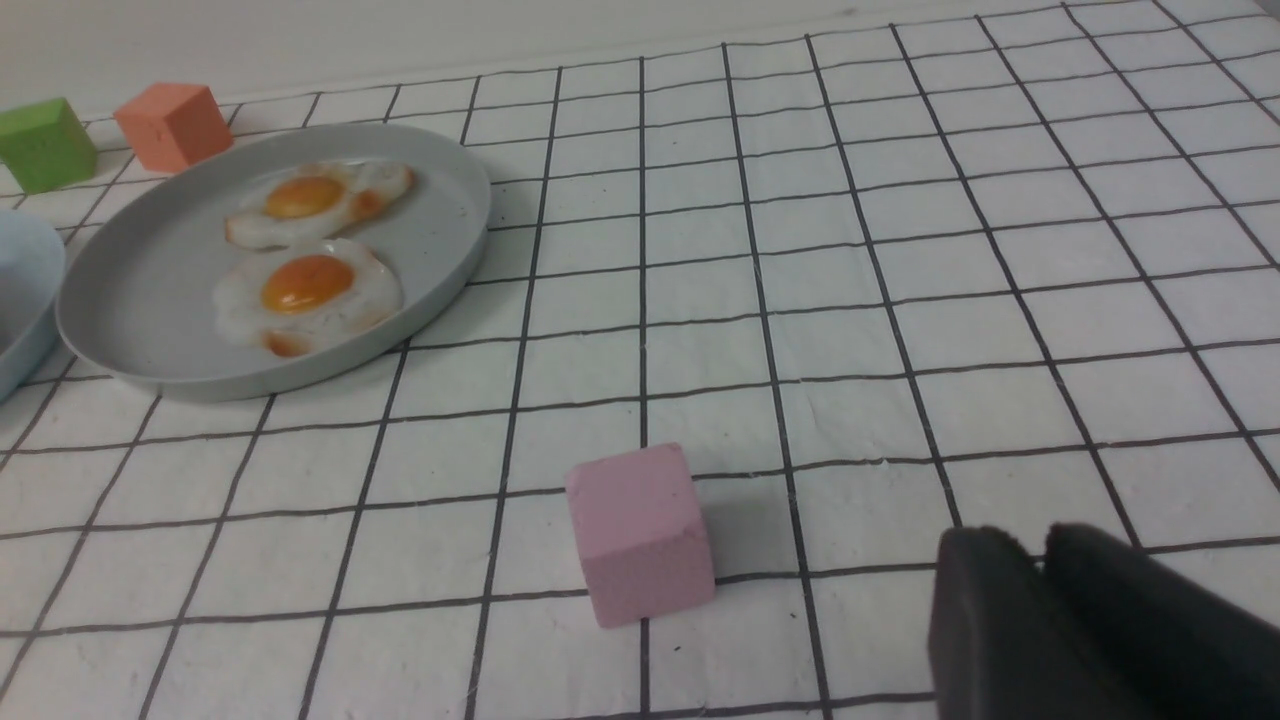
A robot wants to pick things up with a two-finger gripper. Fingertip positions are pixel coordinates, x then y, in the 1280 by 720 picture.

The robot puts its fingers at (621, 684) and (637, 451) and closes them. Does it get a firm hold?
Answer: Yes

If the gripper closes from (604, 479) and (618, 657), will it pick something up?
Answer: Yes

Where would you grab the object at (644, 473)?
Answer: [[549, 575], [738, 532]]

